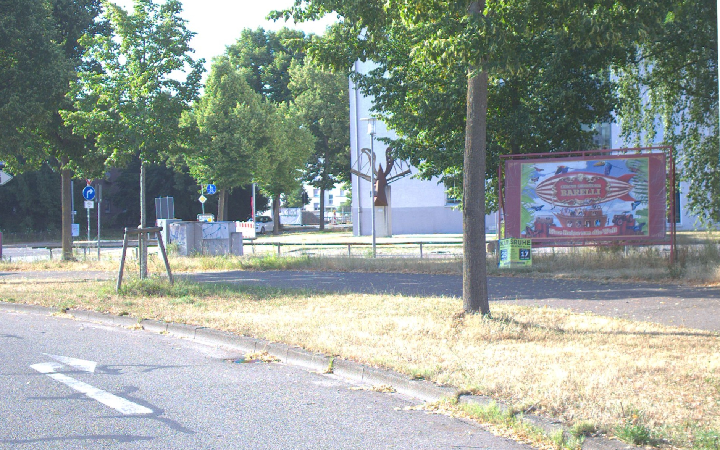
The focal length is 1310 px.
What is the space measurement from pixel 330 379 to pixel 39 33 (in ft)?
73.6

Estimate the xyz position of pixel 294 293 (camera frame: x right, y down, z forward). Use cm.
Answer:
(-121, 126, 2407)

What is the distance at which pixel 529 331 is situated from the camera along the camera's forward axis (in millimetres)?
14989

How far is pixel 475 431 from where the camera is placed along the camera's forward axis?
934 centimetres

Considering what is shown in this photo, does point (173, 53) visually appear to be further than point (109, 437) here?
Yes

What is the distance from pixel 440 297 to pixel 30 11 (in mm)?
13579

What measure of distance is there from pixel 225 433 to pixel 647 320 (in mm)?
9136

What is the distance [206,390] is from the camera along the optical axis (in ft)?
38.5

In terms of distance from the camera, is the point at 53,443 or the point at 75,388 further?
the point at 75,388

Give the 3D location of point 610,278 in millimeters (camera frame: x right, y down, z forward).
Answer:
(4642, 976, 24289)

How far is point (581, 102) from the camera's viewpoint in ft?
88.3

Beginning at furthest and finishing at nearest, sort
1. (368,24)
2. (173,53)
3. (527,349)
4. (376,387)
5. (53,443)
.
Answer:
(173,53)
(368,24)
(527,349)
(376,387)
(53,443)

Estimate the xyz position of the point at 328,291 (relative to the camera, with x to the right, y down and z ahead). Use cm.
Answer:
(-62, 127, 2524)

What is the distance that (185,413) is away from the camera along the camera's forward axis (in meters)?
10.3

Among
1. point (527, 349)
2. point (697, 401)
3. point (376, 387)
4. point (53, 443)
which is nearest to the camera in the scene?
point (53, 443)

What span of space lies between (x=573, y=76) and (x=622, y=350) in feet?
45.8

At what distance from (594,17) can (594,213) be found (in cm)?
1298

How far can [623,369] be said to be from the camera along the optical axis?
1171 cm

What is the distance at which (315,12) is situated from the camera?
55.3 feet

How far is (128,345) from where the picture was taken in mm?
16262

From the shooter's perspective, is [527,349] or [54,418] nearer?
[54,418]

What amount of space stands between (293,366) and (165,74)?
408 inches

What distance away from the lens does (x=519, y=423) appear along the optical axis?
8942mm
